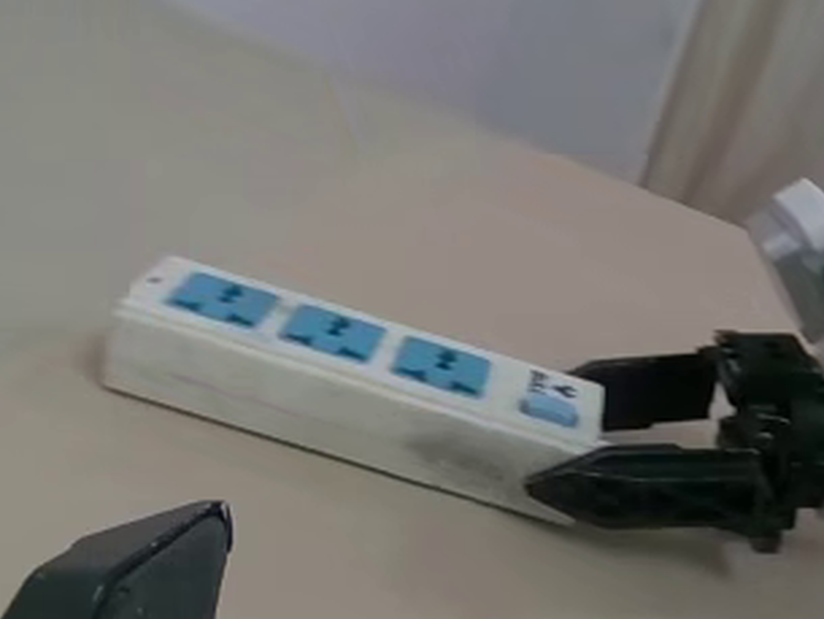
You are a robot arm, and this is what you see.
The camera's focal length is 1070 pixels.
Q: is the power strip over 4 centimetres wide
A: Yes.
